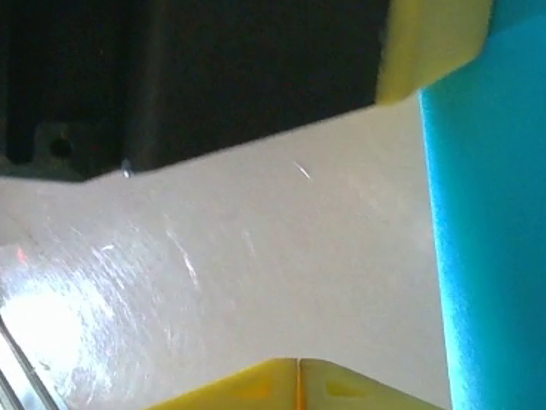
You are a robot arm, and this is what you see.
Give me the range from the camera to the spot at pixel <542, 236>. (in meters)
0.109 m
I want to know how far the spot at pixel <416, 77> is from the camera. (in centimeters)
8.3 cm
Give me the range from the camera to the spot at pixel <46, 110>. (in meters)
0.080 m
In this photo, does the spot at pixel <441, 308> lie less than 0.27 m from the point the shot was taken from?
yes
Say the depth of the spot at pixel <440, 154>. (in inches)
4.7 in
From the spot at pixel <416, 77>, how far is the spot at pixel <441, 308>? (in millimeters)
62 mm
